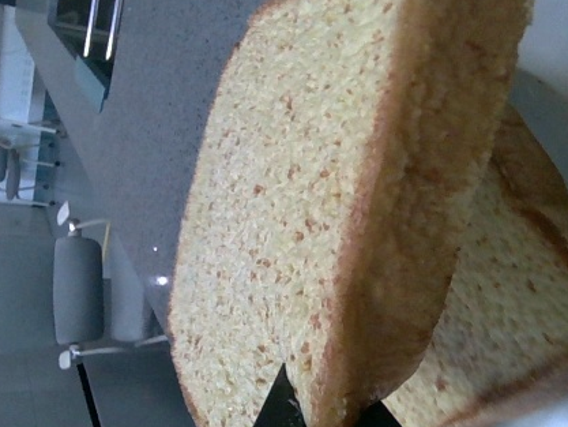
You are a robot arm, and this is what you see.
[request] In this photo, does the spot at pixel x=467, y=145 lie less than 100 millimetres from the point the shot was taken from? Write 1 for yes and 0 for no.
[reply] 1
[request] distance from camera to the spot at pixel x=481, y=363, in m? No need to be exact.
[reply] 0.15 metres
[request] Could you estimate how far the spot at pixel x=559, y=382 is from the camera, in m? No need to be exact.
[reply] 0.14 metres
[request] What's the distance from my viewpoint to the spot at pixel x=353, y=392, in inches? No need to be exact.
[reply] 3 inches
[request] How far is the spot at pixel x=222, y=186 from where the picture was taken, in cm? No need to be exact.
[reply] 18 centimetres
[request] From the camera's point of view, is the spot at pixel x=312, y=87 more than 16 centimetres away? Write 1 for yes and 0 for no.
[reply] 0
